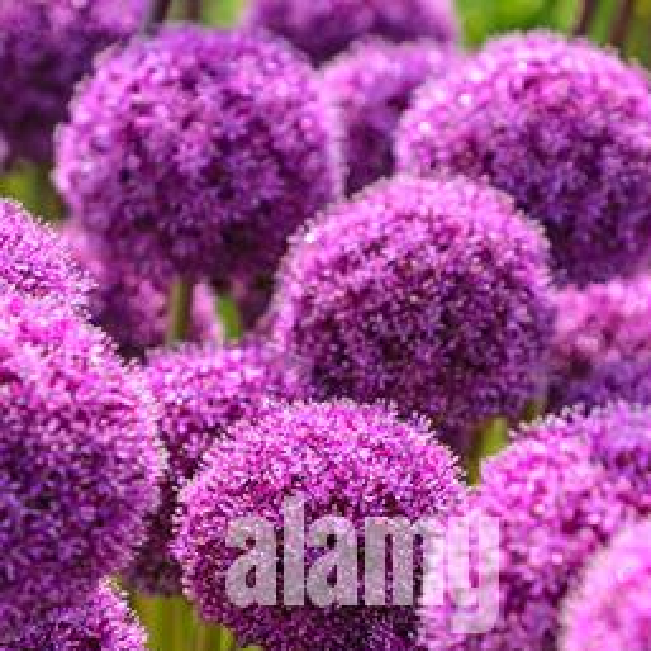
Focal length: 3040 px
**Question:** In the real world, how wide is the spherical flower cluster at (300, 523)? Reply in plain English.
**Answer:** The physical width of the spherical flower cluster at (300, 523) comes out to 10 centimeters.

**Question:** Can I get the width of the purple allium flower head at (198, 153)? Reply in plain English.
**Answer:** The physical width of the purple allium flower head at (198, 153) comes out to 11 centimeters.

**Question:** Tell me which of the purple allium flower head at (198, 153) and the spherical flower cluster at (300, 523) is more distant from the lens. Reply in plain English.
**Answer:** Between the purple allium flower head at (198, 153) and the spherical flower cluster at (300, 523), the greater distance from the camera belongs to the purple allium flower head.

